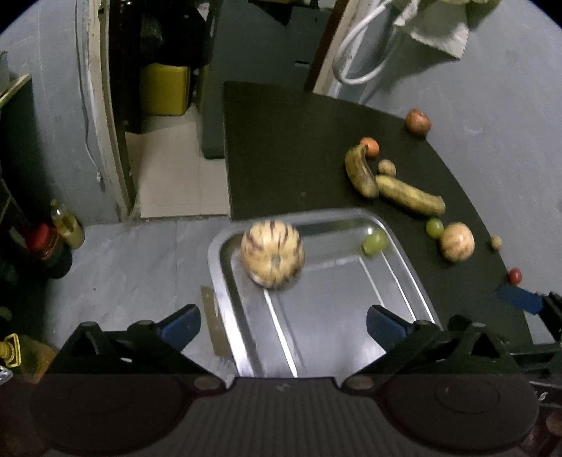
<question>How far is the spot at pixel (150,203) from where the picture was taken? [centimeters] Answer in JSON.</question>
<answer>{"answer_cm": 110.1}</answer>
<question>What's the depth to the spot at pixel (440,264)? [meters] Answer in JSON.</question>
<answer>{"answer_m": 0.308}</answer>
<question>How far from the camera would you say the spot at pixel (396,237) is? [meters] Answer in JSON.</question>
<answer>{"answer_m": 0.310}</answer>
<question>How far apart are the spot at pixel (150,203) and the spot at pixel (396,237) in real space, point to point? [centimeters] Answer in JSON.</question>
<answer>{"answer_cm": 111.6}</answer>
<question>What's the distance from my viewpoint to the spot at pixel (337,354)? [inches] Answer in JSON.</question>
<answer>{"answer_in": 8.2}</answer>
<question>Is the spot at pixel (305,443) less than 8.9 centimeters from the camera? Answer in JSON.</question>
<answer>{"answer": true}</answer>
